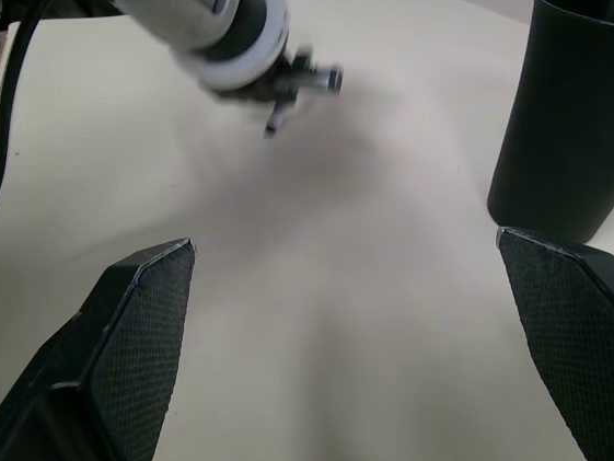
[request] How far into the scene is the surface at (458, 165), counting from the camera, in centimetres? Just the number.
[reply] 28.6
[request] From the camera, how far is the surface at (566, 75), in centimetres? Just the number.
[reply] 17.6
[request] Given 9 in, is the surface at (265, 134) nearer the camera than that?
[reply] no
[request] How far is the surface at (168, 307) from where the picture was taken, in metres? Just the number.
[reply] 0.082
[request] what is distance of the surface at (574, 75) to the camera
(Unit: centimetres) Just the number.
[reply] 17.3
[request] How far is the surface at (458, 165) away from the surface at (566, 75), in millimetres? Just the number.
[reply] 113
